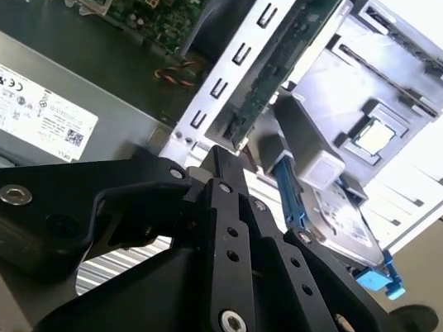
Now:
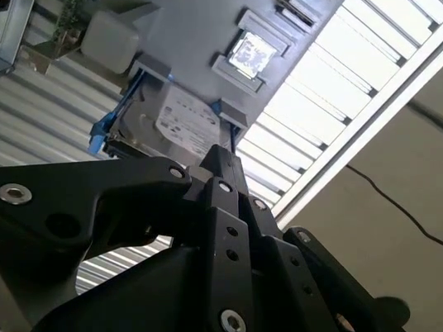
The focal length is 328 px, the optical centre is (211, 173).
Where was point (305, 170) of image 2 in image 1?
[400, 222]
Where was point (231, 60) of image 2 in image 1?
[356, 142]
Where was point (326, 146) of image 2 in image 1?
[422, 203]
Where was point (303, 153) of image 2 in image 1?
[401, 209]
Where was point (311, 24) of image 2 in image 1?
[434, 115]
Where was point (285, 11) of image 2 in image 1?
[414, 106]
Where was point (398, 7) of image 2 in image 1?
out of view
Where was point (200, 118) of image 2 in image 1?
[336, 196]
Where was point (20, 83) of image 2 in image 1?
hidden
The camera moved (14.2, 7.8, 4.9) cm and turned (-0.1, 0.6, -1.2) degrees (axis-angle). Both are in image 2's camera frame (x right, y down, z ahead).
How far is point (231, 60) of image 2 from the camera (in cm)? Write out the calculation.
Same point in image 1: (356, 142)
Lens distortion: small
Corrected for the turn = (356, 142) rotated by (0.1, -0.6, 1.2) degrees = (353, 145)
Shift in x = 353 - 231 = 122 px
Pixels from centre = 353 - 211 = 142 px
Depth = (focal length × move right - pixels from centre × move ahead) / shift = (328 × 14.2 - 142 × 4.9) / 122 = (4657.6 - 695.8) / 122 = 3961.8 / 122 = 32.5 cm
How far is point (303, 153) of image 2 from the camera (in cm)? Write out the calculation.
Same point in image 1: (401, 209)
Lens distortion: small
Corrected for the turn = (401, 209) rotated by (0.1, -0.6, 1.2) degrees = (396, 212)
Shift in x = 396 - 303 = 93 px
Pixels from centre = 396 - 211 = 185 px
Depth = (focal length × move right - pixels from centre × move ahead) / shift = (328 × 14.2 - 185 × 4.9) / 93 = (4657.6 - 906.5) / 93 = 3751.1 / 93 = 40.3 cm
